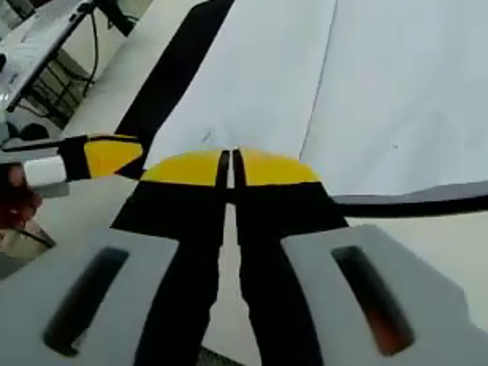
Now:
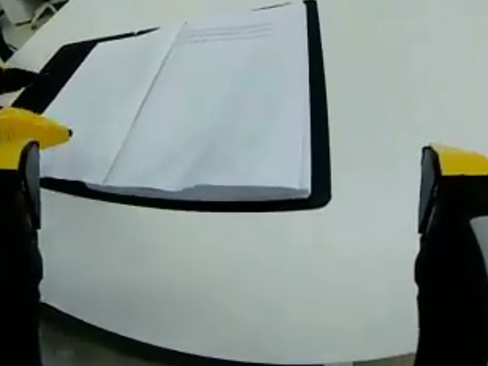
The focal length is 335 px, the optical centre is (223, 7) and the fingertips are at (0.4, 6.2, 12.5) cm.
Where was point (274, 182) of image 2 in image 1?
out of view
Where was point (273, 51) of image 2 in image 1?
out of view
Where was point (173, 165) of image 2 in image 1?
[387, 156]
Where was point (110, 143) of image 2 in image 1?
[292, 130]
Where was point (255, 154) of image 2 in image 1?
out of view
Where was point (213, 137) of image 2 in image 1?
[434, 103]
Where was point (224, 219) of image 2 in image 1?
[468, 222]
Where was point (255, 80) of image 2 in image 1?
[466, 16]
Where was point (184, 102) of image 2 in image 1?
[382, 57]
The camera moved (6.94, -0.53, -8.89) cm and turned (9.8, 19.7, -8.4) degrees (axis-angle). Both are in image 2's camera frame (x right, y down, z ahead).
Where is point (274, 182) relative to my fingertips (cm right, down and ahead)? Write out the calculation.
Same point in image 1: out of view, so can't triangulate
Depth ≈ 22.2 cm
Right of the camera ≈ 3.8 cm
Down from the camera ≈ 13.0 cm
Offset = (right, down, depth) − fingertips = (3.8, 13.0, 22.2) − (0.4, 6.2, 12.5) = (3.4, 6.8, 9.7) cm
Between the fingers? no
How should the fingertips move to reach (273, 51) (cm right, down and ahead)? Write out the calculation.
Same point in image 1: out of view, so can't triangulate
Depth ≈ 38.2 cm
Right of the camera = (x − centre x) × depth ÷ focal length = (273 − 223) × 38.2 ÷ 335 = 5.7 cm
Down from the camera = (y − centre y) × depth ÷ focal length = (51 − 7) × 38.2 ÷ 335 = 5.0 cm
Offset = (right, down, depth) − fingertips = (5.7, 5.0, 38.2) − (0.4, 6.2, 12.5) = (5.3, -1.2, 25.7) cm
Between the fingers? no
